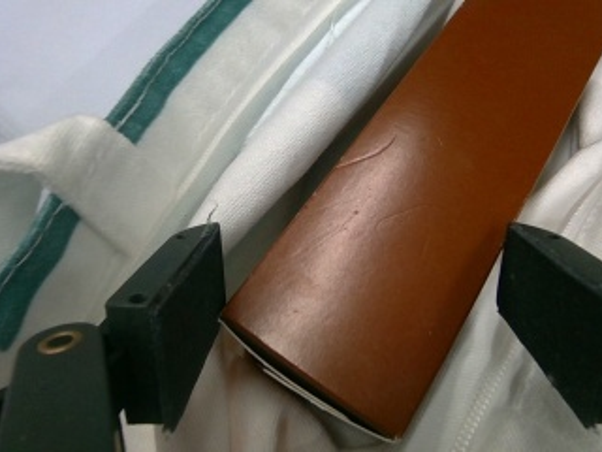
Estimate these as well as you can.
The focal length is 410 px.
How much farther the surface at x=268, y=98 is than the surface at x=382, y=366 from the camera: 4.4 centimetres.
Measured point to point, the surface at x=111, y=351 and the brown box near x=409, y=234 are 7.8 centimetres apart.
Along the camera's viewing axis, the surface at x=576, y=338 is 6.9 centimetres out.
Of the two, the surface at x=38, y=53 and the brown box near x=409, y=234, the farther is the surface at x=38, y=53.
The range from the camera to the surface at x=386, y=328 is 10.3 centimetres.
